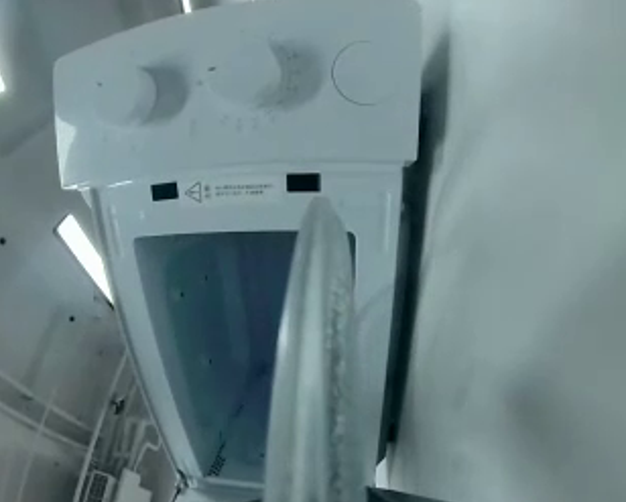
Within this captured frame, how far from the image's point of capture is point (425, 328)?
193mm

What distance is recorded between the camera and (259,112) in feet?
0.562

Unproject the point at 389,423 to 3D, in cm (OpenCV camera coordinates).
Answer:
(7.8, 17.4, 27.2)

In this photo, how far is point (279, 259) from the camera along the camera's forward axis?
19.22 inches

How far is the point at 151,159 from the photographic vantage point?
0.606 ft

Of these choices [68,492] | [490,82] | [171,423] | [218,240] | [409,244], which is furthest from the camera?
[68,492]

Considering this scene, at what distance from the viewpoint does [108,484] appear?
6.793 ft

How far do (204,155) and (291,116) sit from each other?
54 millimetres

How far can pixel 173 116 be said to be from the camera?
176mm

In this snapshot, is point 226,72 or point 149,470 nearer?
point 226,72

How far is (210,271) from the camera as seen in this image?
41.6 cm

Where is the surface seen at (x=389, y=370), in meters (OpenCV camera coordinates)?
(0.064, 0.098, 0.235)

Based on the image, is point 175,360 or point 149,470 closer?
point 175,360

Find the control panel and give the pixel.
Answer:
[238,86]

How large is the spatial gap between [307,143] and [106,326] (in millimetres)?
3812

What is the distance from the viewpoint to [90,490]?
190.3 centimetres

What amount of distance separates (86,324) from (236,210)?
3.563m
